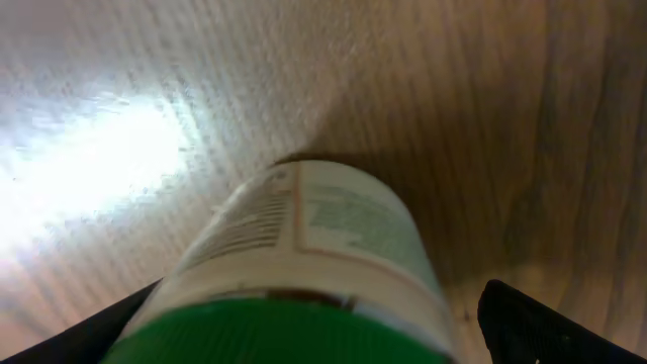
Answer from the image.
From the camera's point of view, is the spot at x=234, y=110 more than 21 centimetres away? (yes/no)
No.

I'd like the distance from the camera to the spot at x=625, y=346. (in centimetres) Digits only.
12.4

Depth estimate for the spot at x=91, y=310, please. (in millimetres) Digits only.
135

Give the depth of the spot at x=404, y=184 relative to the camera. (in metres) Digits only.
0.104

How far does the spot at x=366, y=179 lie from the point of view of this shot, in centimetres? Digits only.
9.9

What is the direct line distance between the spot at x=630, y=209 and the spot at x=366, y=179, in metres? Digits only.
0.084

